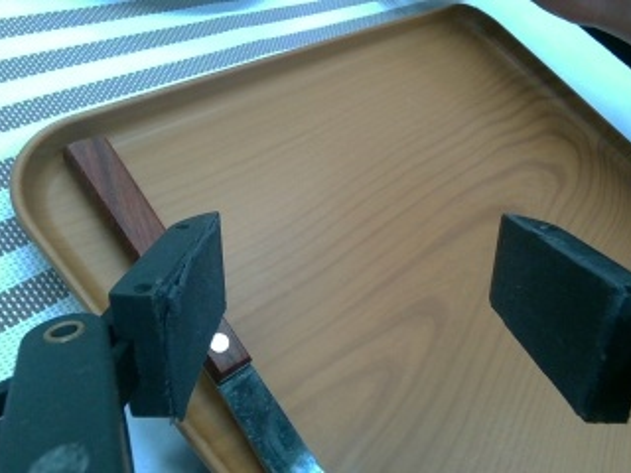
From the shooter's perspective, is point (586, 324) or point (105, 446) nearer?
point (105, 446)

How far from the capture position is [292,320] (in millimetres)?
157

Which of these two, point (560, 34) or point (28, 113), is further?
point (560, 34)

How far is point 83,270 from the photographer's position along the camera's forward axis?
137mm

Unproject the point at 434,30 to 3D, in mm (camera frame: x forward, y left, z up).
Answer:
(326, -91, 158)

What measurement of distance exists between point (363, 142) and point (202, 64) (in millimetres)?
92

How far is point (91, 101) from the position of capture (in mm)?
178

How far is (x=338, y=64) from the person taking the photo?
253 mm

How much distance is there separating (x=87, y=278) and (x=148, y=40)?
0.438ft

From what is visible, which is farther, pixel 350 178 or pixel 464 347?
pixel 350 178

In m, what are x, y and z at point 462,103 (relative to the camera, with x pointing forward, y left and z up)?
(0.288, -0.099, 0.090)

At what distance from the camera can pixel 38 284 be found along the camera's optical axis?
0.134 m

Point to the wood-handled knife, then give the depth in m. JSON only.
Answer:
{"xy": [119, 192], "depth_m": 0.146}

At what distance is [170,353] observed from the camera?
0.231 ft

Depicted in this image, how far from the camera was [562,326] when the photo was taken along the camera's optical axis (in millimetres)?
84

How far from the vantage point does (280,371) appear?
146 mm

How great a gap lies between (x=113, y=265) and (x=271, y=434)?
0.075 m

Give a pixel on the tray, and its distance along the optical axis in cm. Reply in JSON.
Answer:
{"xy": [448, 198], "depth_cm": 22.9}

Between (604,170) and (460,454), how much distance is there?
10.44 inches
